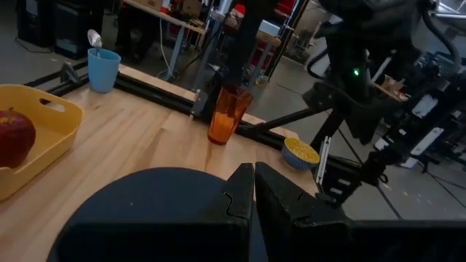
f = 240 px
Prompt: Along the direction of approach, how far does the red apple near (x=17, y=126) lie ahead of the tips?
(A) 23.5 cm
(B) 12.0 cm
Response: (A) 23.5 cm

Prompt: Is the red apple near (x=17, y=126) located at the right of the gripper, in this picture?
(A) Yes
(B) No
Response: (B) No

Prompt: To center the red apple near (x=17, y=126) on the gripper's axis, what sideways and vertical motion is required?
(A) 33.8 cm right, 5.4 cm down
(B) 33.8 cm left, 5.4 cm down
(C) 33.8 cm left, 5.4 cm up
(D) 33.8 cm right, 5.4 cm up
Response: (B) 33.8 cm left, 5.4 cm down

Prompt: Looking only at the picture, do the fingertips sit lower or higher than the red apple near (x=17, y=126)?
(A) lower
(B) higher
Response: (A) lower

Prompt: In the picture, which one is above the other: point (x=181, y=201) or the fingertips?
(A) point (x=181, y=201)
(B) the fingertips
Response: (B) the fingertips

